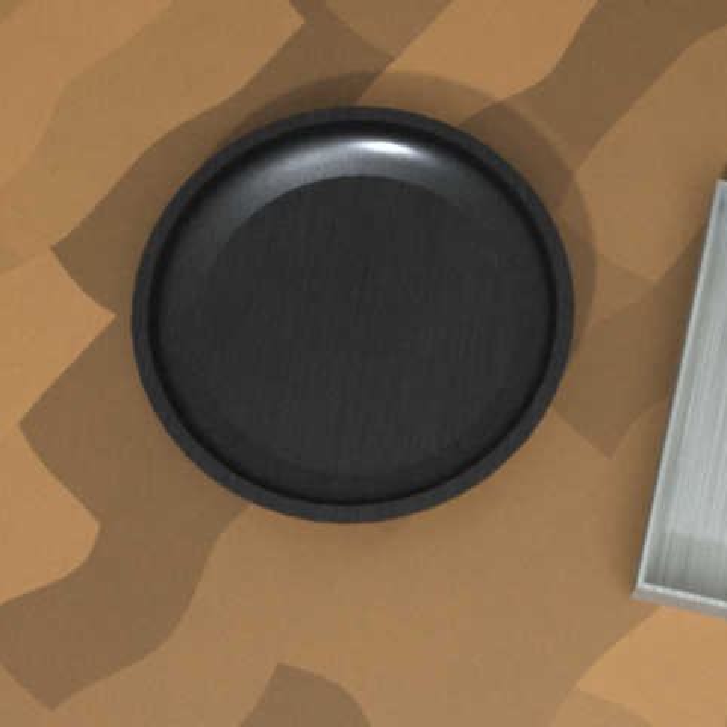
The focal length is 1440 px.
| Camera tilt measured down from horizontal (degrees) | 72 |
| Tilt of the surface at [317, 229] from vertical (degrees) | 90 |
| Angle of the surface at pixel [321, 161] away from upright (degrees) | 62 |
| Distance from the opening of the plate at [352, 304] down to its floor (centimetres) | 1.4 |
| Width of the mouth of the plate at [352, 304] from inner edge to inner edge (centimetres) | 12.3 |
